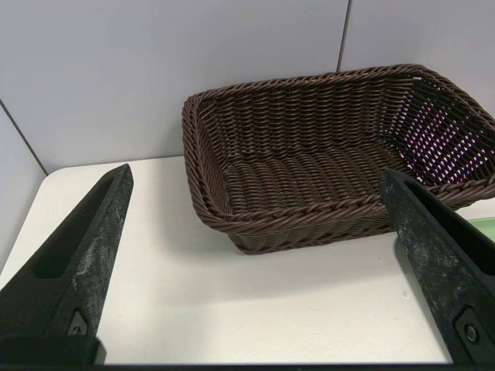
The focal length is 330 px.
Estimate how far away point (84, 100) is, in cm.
39.7
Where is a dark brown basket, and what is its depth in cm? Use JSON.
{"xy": [294, 139], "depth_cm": 42.3}
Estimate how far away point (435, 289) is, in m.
0.089
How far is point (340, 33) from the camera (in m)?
0.362
